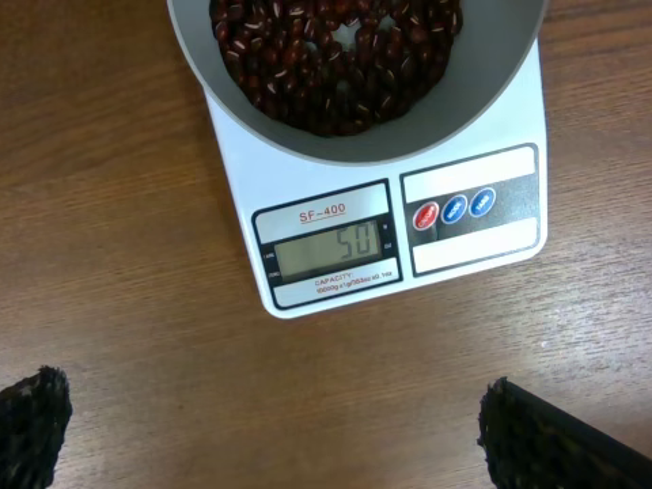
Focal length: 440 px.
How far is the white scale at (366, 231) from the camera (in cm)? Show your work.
True size ~ 15.2 cm
Opposite edges: (237, 209), (545, 158)
Apparent size = sqrt((545 - 237)**2 + (209 - 158)**2) = 312 px
Distance from the camera = focal length * true size / apparent size = 440 * 15.2 / 312 = 21.4 cm
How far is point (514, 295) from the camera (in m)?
0.25
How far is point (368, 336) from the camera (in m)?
0.25
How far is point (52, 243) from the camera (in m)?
0.23
